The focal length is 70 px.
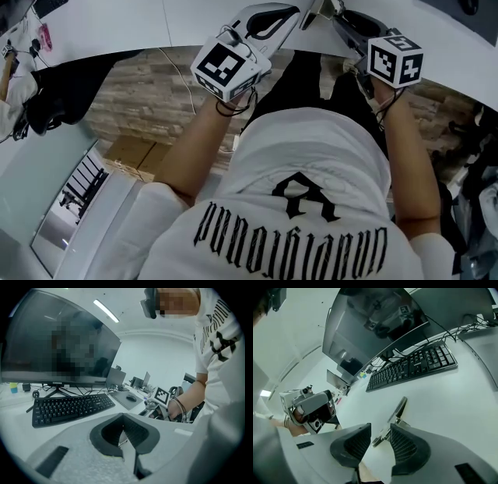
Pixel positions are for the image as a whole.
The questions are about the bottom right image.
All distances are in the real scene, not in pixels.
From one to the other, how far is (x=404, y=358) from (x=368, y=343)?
0.196 metres

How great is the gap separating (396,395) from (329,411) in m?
0.221

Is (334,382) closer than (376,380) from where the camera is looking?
No

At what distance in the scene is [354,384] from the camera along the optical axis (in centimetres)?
104.2

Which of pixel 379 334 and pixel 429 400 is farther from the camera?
pixel 379 334

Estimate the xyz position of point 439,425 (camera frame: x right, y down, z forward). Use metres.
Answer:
(0.122, 0.074, 0.087)

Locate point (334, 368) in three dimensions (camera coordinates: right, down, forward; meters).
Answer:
(-2.114, -0.897, 3.174)

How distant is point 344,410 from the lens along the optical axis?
0.627 meters

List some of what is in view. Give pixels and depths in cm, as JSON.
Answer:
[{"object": "black keyboard", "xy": [413, 366], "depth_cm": 22.0}]

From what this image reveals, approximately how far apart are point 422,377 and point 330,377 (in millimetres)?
1248

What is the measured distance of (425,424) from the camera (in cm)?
11.0

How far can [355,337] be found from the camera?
31.8 cm

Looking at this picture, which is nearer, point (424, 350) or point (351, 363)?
point (424, 350)

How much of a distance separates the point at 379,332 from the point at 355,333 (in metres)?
0.126

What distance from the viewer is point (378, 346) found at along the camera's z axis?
32.0cm

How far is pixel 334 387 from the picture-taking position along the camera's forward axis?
2986 millimetres

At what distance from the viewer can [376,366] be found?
0.582m

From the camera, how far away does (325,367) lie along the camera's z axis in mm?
2948
